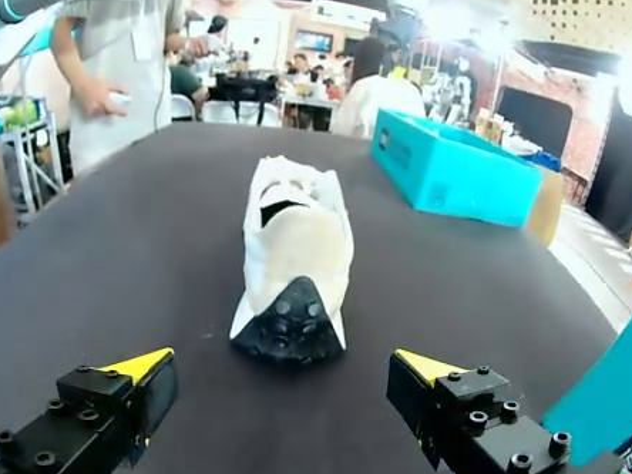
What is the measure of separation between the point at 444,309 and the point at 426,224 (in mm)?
212

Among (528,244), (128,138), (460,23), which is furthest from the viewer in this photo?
(460,23)

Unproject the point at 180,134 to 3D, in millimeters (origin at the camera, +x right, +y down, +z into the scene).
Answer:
(-397, -310, 789)

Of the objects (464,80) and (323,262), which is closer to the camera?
(323,262)

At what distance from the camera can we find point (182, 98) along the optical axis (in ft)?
5.030

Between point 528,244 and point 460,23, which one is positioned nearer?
point 528,244

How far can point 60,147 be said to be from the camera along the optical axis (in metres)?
1.689

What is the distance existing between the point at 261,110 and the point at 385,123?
0.909m

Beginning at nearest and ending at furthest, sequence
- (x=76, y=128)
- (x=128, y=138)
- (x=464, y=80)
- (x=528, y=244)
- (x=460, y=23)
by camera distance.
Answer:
1. (x=528, y=244)
2. (x=76, y=128)
3. (x=128, y=138)
4. (x=464, y=80)
5. (x=460, y=23)

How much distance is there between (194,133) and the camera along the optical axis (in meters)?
0.812

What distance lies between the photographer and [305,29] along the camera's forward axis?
5.050 metres

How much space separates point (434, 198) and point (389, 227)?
0.137 meters

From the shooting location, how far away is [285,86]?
268.3 centimetres

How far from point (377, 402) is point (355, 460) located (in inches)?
2.06

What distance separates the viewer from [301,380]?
208 mm

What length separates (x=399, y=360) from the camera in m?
0.102

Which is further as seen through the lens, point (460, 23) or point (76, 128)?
point (460, 23)

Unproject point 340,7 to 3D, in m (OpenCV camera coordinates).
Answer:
(0.646, -4.673, 4.809)

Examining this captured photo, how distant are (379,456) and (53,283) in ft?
1.135

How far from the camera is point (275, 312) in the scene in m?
0.186

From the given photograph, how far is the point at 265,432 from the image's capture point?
0.166m

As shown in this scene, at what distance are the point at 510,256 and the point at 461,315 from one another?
0.765 feet

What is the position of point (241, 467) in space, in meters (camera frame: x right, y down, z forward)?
(-0.042, 0.142, 0.140)
